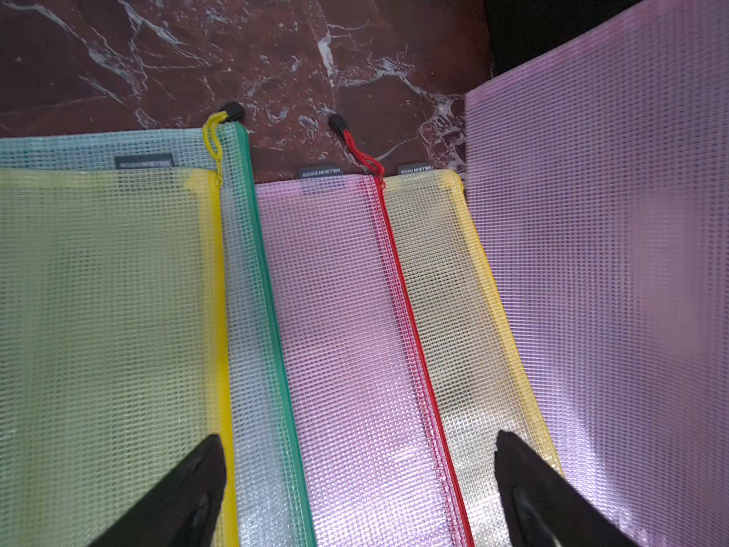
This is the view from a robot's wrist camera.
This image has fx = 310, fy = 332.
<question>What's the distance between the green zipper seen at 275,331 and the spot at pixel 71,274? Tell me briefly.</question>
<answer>The distance is about 12.6 cm.</answer>
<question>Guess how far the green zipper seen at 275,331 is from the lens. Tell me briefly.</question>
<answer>About 20.4 cm.</answer>
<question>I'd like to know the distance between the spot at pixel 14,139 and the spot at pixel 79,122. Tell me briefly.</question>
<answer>Best guess: 3.5 cm.</answer>
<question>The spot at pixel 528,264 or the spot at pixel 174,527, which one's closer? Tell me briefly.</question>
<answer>The spot at pixel 174,527 is the nearer one.</answer>
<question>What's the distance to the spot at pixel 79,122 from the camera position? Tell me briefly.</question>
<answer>About 20.4 cm.</answer>
